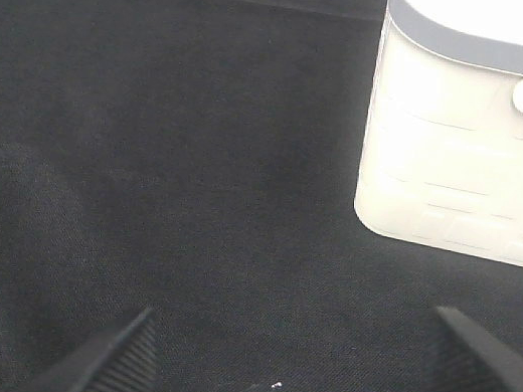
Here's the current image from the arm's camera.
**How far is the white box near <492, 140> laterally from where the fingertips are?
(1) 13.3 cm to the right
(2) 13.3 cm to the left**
(1) 13.3 cm to the right

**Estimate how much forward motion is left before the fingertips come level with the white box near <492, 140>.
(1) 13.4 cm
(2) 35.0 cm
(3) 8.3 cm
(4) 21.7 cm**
(4) 21.7 cm

